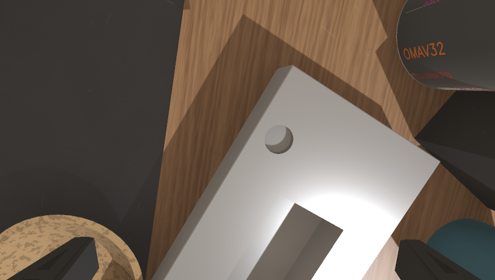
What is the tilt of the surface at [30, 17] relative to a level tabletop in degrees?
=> 0
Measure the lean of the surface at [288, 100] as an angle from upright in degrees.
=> 90
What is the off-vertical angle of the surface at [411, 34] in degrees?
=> 0
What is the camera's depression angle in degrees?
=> 78
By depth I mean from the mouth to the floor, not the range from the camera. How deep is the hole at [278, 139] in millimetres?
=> 5
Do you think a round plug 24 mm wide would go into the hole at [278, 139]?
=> No
